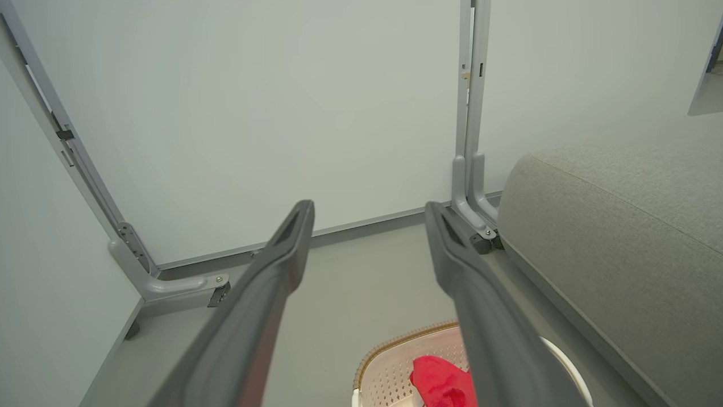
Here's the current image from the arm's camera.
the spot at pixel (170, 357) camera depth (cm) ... 64.1
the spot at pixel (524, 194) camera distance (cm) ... 60.4
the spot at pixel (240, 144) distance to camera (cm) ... 70.1
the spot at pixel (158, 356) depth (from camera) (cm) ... 64.7
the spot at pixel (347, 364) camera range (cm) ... 59.1
